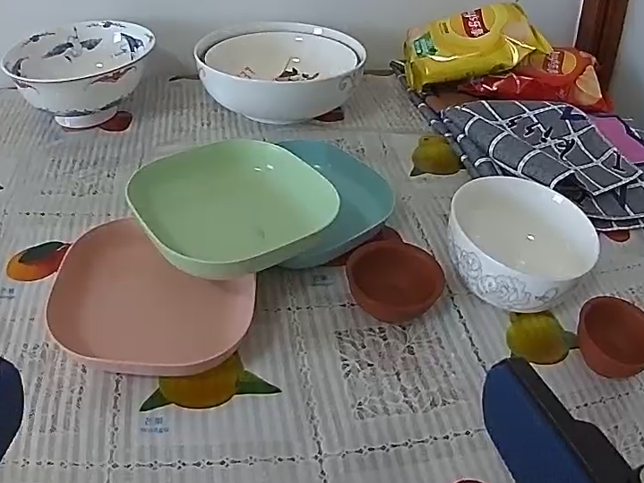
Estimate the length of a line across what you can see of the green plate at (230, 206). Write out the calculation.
Real span ≈ 14.1 cm
Edges: (148, 234), (323, 178)
Apparent span = sqrt((323 - 148)^2 + (234 - 178)^2) = 184 px
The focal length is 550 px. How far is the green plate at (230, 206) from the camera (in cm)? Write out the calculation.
Distance = focal length * real span / apparent span = 550 * 14.1 / 184 = 42.1 cm
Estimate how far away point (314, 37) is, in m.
0.683
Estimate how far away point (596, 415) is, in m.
0.306
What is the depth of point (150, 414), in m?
0.323
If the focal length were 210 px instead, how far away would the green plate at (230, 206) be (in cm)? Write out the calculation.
Distance = focal length * real span / apparent span = 210 * 14.1 / 184 = 16.1 cm
